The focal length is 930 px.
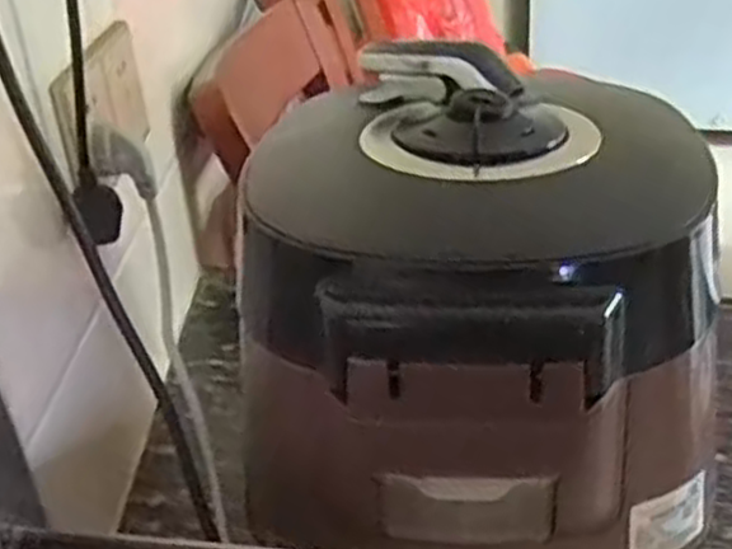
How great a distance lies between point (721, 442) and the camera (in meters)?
0.67

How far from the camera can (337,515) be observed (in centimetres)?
55.2

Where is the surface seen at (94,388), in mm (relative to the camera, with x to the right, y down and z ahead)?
(-201, 86, 721)

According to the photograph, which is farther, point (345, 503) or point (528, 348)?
point (345, 503)

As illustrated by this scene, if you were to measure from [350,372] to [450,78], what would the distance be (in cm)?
22.4

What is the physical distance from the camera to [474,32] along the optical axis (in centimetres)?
206.4

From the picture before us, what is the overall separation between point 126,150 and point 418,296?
1.051 ft

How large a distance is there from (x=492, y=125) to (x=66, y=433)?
0.41 metres

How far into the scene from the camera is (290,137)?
614mm

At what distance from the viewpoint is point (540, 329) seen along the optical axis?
0.41 m

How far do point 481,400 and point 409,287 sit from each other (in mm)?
62

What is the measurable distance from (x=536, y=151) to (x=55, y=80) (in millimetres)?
298

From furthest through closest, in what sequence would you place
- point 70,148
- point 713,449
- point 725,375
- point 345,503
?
1. point 725,375
2. point 713,449
3. point 70,148
4. point 345,503

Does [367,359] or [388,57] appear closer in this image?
[367,359]

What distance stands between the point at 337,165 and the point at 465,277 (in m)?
0.23

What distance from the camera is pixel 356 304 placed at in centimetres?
41.7

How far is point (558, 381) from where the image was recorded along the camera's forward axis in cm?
41.4

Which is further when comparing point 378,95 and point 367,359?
point 378,95

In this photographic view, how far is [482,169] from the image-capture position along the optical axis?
48.4cm

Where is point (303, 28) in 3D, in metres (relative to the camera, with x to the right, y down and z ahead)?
(-0.079, -0.323, 1.261)

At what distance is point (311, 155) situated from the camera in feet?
2.03

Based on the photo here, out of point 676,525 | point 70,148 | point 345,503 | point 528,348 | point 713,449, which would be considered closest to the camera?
point 528,348

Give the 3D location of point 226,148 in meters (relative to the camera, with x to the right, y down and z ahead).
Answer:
(-0.131, -0.121, 0.925)
